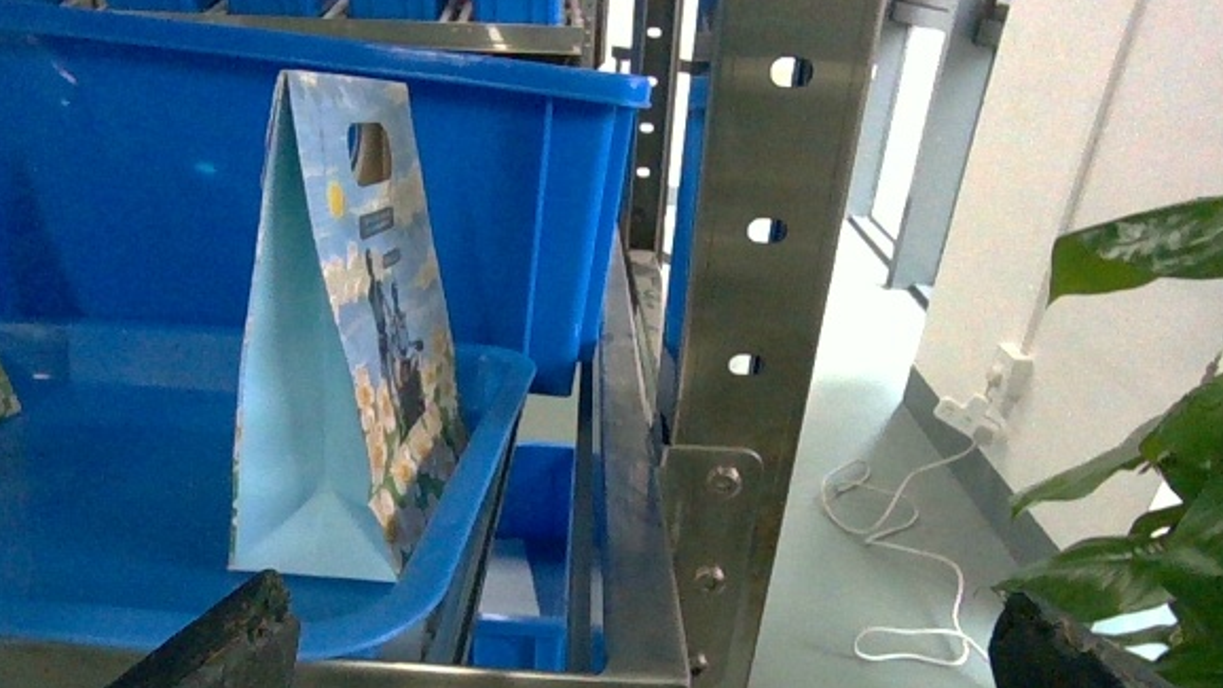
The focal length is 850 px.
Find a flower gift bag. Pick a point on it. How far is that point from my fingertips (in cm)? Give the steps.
Where the fingertips would meet: at (649, 598), depth ≈ 10.1 cm
Flower gift bag: at (352, 435), depth ≈ 26.2 cm
Forward = object depth - fingertip depth = 26.2 - 10.1 = 16.1 cm
Right of the fingertips ≈ -7.7 cm
Down from the fingertips ≈ -1.4 cm
Straight-line distance = sqrt(forward^2 + right^2 + down^2) = sqrt(16.1^2 + (-7.7)^2 + (-1.4)^2) = 17.9 cm
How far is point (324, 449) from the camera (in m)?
0.271
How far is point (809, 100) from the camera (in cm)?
26.0
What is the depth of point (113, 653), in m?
0.202
